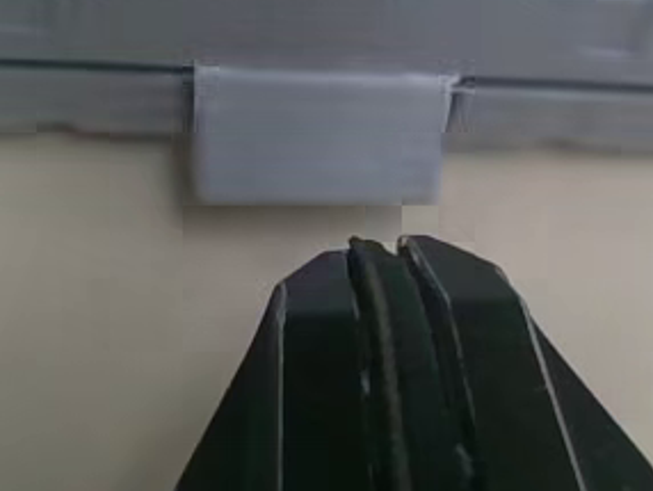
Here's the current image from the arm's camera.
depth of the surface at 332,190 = 132 mm
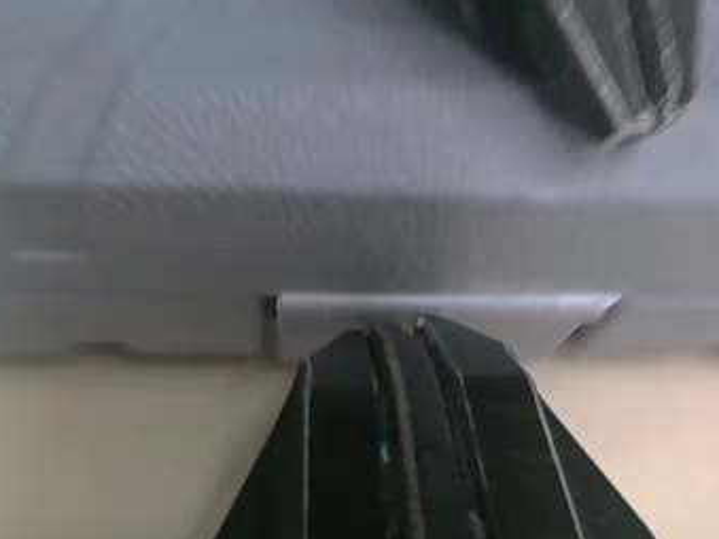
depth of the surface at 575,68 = 73 mm
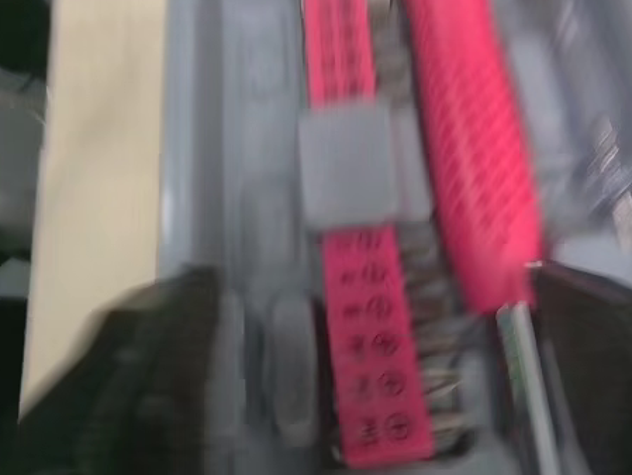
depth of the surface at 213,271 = 107 mm
